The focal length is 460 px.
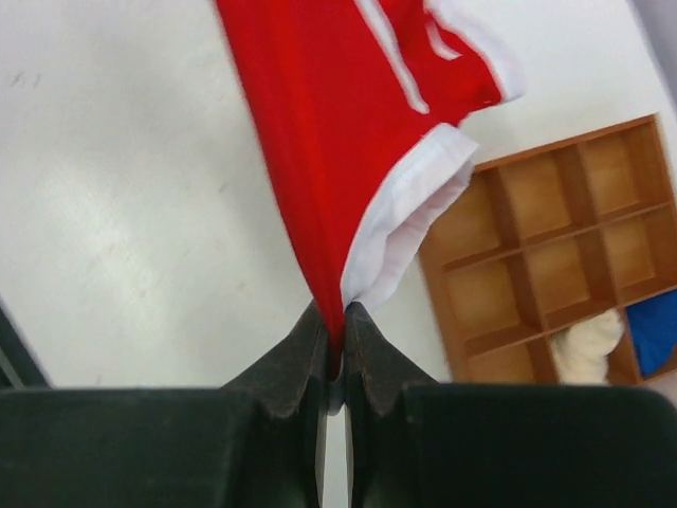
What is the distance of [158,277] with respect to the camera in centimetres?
43.1

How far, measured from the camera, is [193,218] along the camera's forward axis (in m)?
0.433

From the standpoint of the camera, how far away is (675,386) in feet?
1.513

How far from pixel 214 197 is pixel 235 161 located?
0.130ft

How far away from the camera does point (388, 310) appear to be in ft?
1.521

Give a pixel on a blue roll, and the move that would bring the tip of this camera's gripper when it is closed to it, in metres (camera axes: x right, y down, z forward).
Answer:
(663,323), offset (0.328, 0.051, 0.303)

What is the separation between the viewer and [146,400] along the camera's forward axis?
34mm

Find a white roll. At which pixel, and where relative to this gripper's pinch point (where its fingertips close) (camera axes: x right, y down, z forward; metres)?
[585,349], offset (0.242, 0.075, 0.292)

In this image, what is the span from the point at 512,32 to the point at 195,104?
1.080ft

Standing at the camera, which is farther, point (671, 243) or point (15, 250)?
point (671, 243)

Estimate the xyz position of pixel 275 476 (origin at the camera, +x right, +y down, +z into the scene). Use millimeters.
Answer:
(-6, 23, 46)

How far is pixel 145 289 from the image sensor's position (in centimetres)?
42.9

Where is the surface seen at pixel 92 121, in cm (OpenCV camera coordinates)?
(-22.4, -12.1, 41.7)

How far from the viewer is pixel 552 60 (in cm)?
47.7

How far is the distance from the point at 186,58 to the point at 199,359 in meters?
0.282

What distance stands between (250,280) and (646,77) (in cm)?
47.9

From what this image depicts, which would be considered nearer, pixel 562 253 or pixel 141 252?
pixel 141 252

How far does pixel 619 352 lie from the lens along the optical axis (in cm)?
45.1

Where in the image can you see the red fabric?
(344, 138)
